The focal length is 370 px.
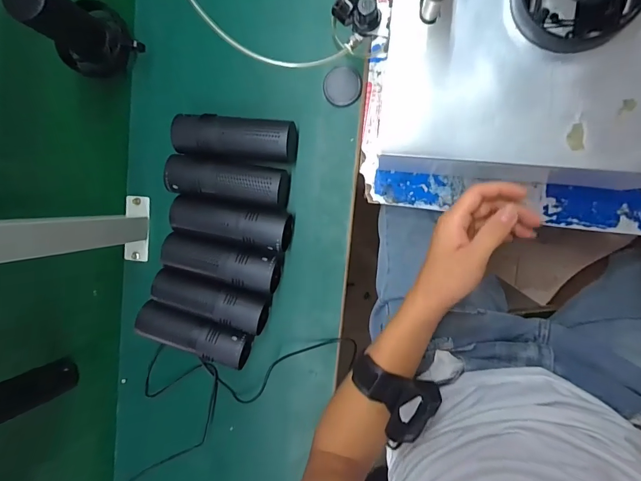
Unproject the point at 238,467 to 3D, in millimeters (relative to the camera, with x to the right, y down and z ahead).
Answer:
(-130, 356, 588)

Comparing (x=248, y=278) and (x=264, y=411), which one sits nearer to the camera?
(x=248, y=278)

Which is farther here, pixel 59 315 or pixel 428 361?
pixel 59 315

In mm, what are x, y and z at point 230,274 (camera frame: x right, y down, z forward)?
(-122, 46, 498)

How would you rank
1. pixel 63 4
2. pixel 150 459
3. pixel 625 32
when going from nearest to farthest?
pixel 625 32, pixel 63 4, pixel 150 459

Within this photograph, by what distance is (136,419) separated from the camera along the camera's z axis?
1.917 feet

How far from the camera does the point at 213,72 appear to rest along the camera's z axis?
51.2 cm

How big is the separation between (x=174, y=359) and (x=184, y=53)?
46.2 cm

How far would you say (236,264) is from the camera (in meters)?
0.50

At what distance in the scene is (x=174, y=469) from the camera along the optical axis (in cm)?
57.1

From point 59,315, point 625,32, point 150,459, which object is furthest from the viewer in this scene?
point 59,315

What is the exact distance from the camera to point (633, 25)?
0.32 m

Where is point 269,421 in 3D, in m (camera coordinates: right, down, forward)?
(-0.082, 0.286, 0.594)

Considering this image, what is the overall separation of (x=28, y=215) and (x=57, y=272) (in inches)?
20.71

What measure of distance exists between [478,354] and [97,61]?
66.6 cm

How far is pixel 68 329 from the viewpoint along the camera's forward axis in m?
1.07

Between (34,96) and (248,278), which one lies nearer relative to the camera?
(248,278)

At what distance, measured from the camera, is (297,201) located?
0.53 metres

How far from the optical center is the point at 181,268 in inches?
20.12

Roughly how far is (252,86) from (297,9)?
0.12m

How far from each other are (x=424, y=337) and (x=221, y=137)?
0.35m

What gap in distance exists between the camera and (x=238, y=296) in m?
0.51

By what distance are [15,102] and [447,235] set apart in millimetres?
685
